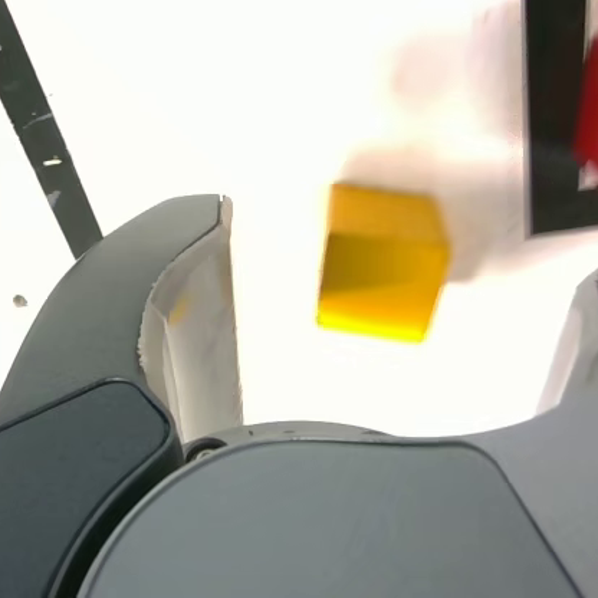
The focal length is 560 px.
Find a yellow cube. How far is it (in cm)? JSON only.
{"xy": [385, 256], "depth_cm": 18.2}
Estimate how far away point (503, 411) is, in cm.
25.8
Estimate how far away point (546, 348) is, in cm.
23.7
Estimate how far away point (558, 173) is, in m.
0.199
